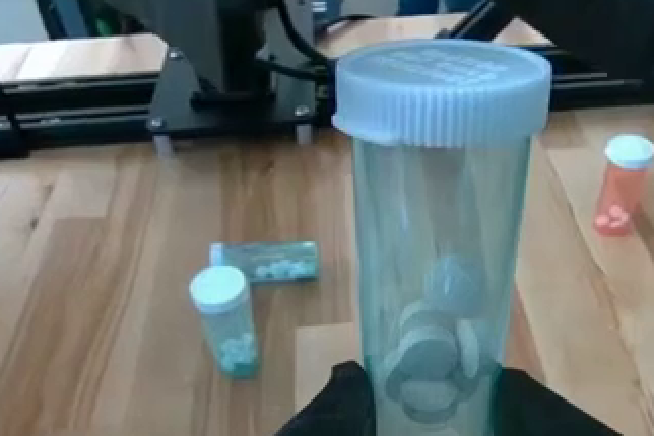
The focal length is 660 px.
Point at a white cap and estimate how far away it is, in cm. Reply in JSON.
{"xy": [431, 92], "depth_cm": 7.7}
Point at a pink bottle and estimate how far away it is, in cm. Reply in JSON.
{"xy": [630, 151], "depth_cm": 38.7}
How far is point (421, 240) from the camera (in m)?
0.09
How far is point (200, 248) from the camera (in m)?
0.43
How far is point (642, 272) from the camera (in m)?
0.40
